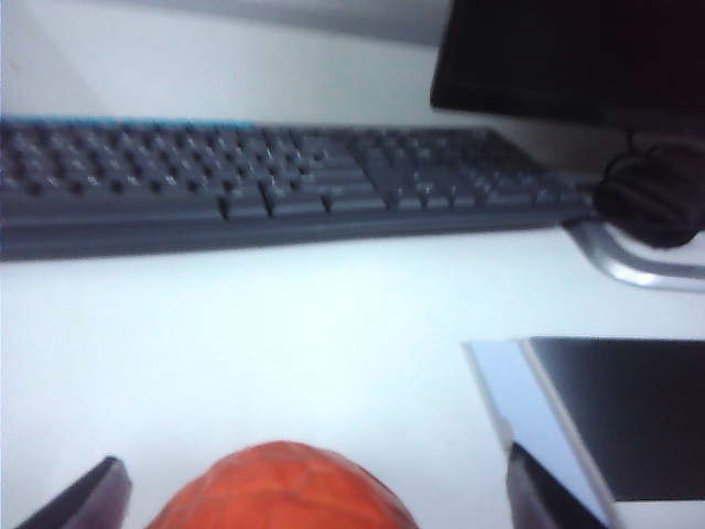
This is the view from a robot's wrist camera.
### Is the matte dark keyboard @ (x=264, y=183) more than 400 mm from where the picture was taken?
1. No
2. Yes
1. No

### Is the surface at (x=464, y=292) more than 190 mm from where the picture was taken?
1. No
2. Yes
2. Yes

### Is the surface at (x=226, y=278) more than 100 mm from where the picture was taken?
1. No
2. Yes
2. Yes

